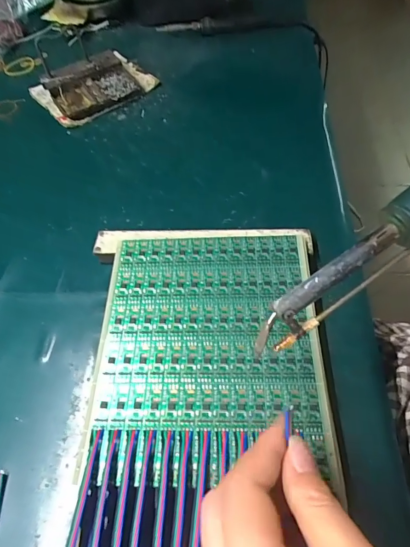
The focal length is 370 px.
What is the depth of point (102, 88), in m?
0.502
